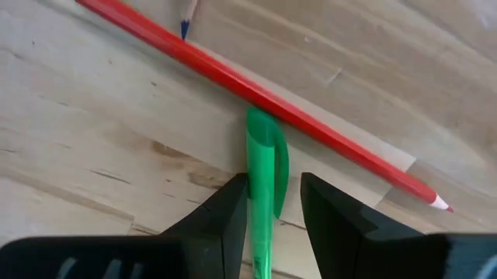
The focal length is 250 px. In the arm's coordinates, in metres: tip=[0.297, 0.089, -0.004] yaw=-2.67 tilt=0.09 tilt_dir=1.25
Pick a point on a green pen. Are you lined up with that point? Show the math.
Green pen: at (264, 186)
Going straight down, the gripper lands at: (277, 180)
Gap right in the picture ≈ -0.005 m
Gap up in the picture ≈ -0.002 m
Picture right, in the arm's axes = (cos(yaw), sin(yaw)) = (cos(-2.67), sin(-2.67)) = (-0.891, -0.454)
Picture up, in the arm's axes = (-sin(yaw), cos(yaw)) = (0.454, -0.891)
Move = gap right × picture right + gap up × picture up = -0.005 × (-0.891, -0.454) + (-0.002) × (0.454, -0.891) = (0.004, 0.004) m
Target = tip + move = (0.297, 0.089) + (0.004, 0.004) = (0.301, 0.093) m
Distance to move = √(0.004² + 0.004²) = 0.006 m
Lined up (within 0.02 m)? 0.006 < 0.02, so yes
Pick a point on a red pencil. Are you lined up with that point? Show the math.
Red pencil: at (256, 96)
Going straight down, the gripper lands at: (277, 180)
Gap right in the picture ≈ -0.009 m
Gap up in the picture ≈ 0.037 m
Picture right, in the arm's axes = (cos(yaw), sin(yaw)) = (cos(-2.67), sin(-2.67)) = (-0.891, -0.454)
Picture up, in the arm's axes = (-sin(yaw), cos(yaw)) = (0.454, -0.891)
Move = gap right × picture right + gap up × picture up = -0.009 × (-0.891, -0.454) + 0.037 × (0.454, -0.891) = (0.025, -0.029) m
Target = tip + move = (0.297, 0.089) + (0.025, -0.029) = (0.322, 0.060) m
Distance to move = √(0.025² + (-0.029)²) = 0.038 m
Lined up (within 0.02 m)? 0.038 ≥ 0.02, so no
